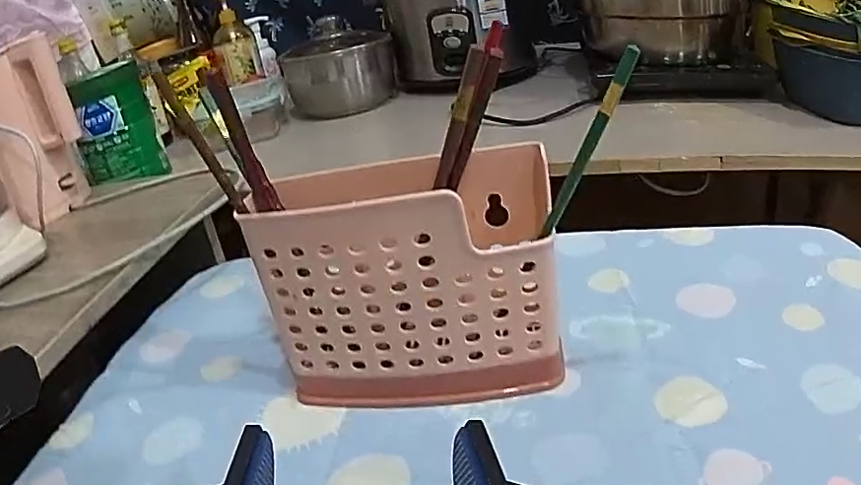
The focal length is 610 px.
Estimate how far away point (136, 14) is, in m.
1.097
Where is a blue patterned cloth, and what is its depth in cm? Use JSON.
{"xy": [755, 411], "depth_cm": 31.1}
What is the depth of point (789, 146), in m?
0.555
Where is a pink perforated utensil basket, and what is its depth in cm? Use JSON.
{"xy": [394, 295], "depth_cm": 36.2}
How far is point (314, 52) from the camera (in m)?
0.889
